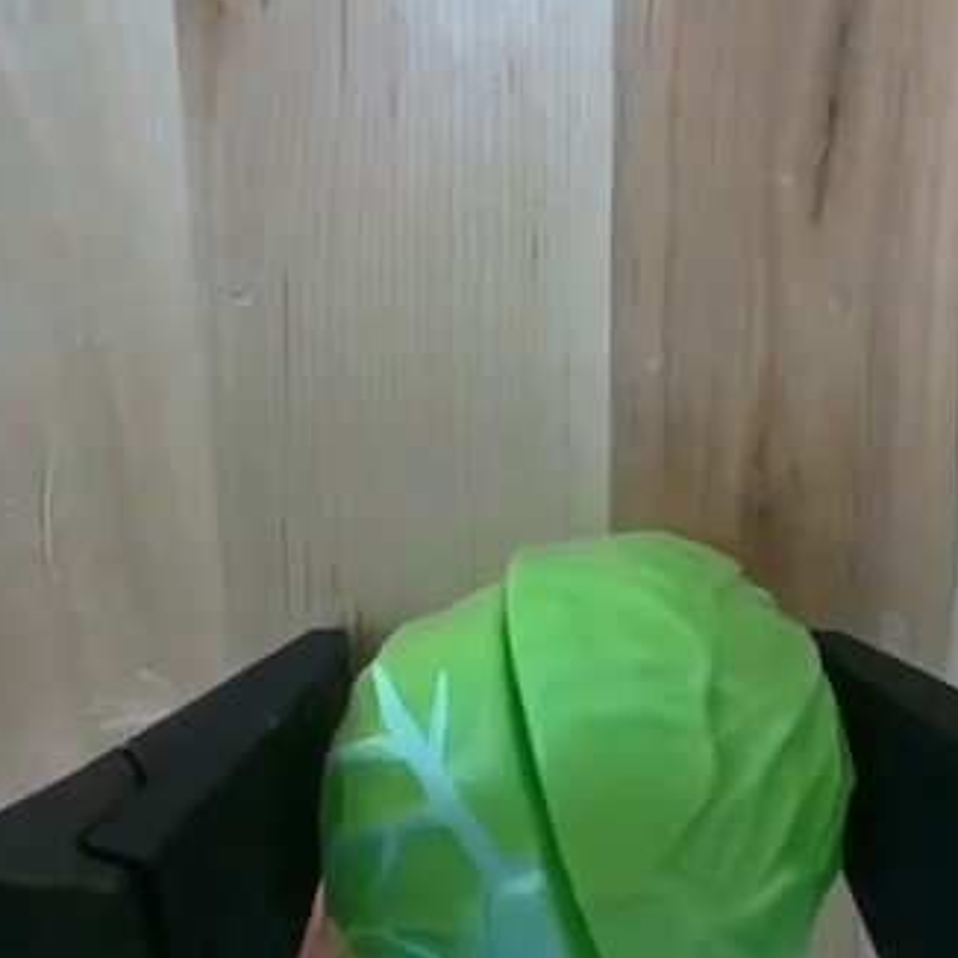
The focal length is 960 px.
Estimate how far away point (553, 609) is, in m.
0.09
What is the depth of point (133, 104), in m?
0.09
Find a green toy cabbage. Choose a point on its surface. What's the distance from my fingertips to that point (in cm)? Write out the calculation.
Where the fingertips would meet: at (595, 681), depth: about 11.0 cm
Green toy cabbage: at (589, 783), depth: about 7.8 cm
Ahead = object depth - fingertip depth = 7.8 - 11.0 = -3.2 cm
Right of the fingertips: about -0.3 cm
Down from the fingertips: about 0.3 cm
Straight-line distance = sqrt(ahead^2 + right^2 + down^2) = sqrt((-3.2)^2 + (-0.3)^2 + 0.3^2) = 3.2 cm
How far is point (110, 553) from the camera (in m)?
0.10
